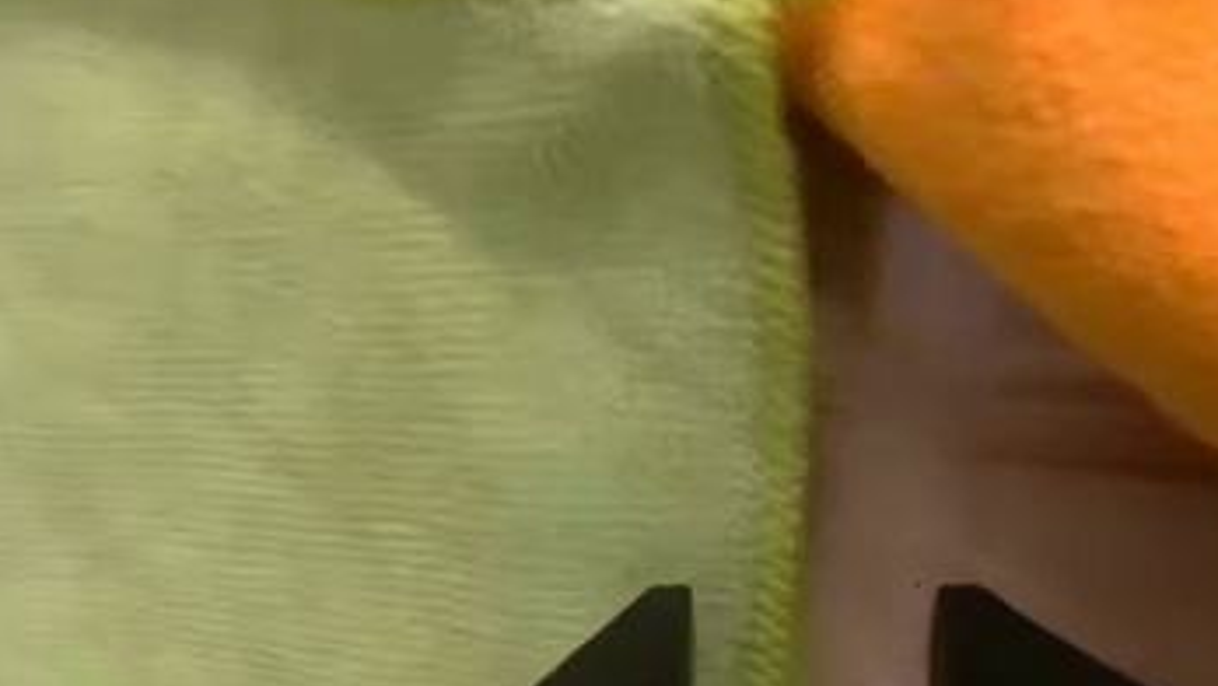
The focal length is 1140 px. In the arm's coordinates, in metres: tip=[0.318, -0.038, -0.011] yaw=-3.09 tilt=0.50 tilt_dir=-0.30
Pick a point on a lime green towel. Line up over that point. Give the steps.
Lime green towel: pixel (194, 292)
Where the gripper would land: (828, 631)
Offset right in the image ~ -0.076 m
Offset up in the image ~ 0.031 m
Image right, in the arm's axes = (cos(yaw), sin(yaw)) = (cos(-3.09), sin(-3.09)) = (-0.999, -0.052)
Image up, in the arm's axes = (-sin(yaw), cos(yaw)) = (0.052, -0.999)
Move = offset right * image right + offset up * image up = -0.076 * (-0.999, -0.052) + 0.031 * (0.052, -0.999) = (0.078, -0.027) m
New position = tip + move = (0.318, -0.038) + (0.078, -0.027) = (0.396, -0.065) m
Length of the move = sqrt(0.078**2 + (-0.027)**2) = 0.083 m
Lined up to begin with (within 0.02 m)? 0.083 >= 0.02, so no
